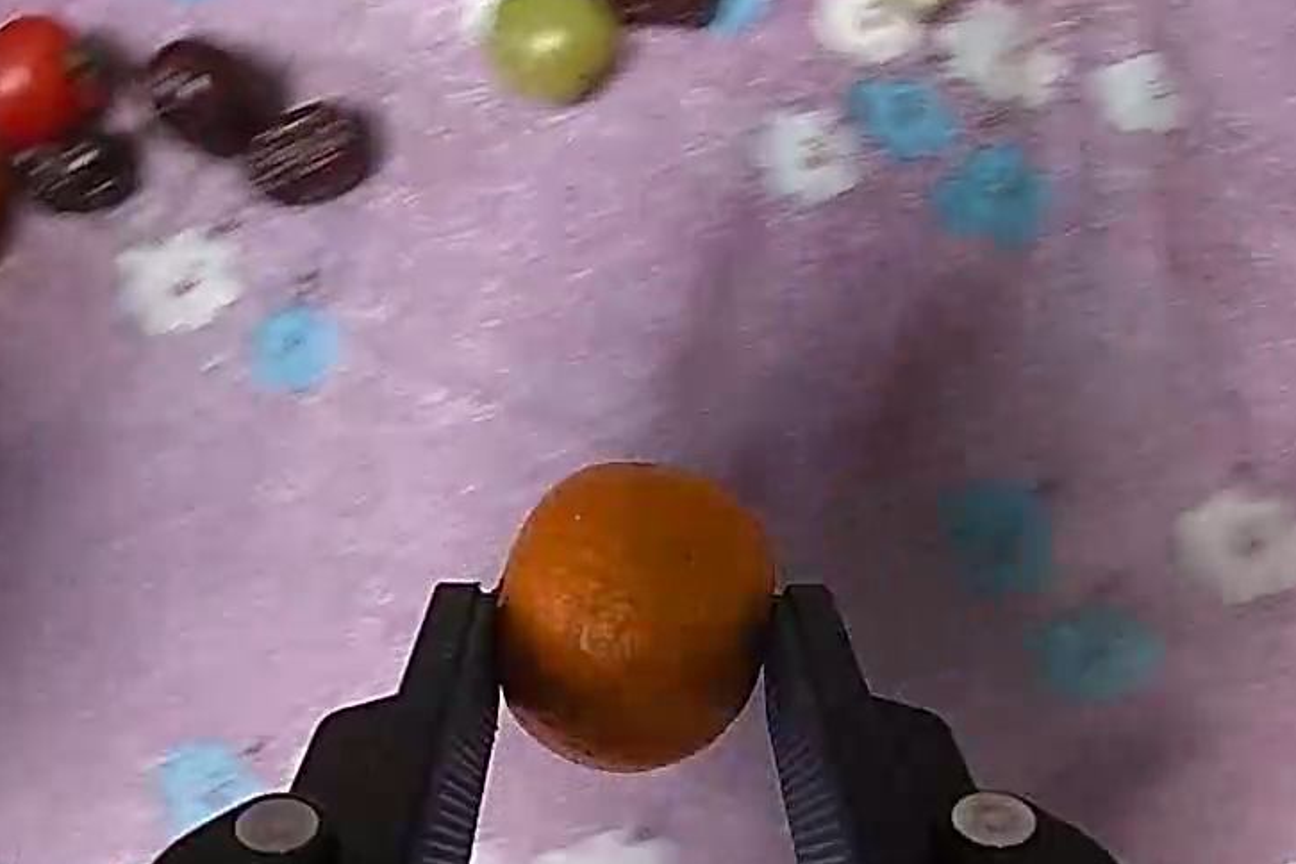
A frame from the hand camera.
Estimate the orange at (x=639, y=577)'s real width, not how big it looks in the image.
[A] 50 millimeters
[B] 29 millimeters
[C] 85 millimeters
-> B
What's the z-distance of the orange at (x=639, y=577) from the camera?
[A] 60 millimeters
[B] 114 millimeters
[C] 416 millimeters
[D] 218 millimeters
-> B
